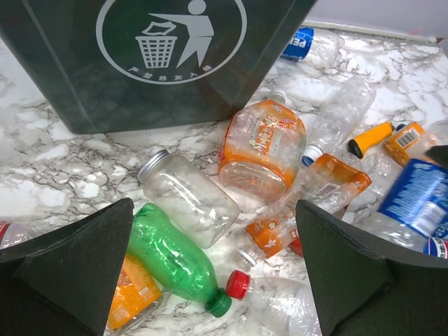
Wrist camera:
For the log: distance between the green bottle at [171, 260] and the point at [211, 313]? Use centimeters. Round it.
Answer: Approx. 8 cm.
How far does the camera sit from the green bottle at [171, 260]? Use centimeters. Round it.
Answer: Approx. 31 cm.
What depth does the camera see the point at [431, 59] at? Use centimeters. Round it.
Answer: Approx. 67 cm.
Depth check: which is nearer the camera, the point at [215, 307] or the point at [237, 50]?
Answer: The point at [237, 50].
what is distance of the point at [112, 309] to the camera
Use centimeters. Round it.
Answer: Approx. 27 cm.
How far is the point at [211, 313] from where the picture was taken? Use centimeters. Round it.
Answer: Approx. 32 cm.
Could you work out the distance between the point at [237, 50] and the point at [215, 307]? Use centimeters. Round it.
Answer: Approx. 29 cm.
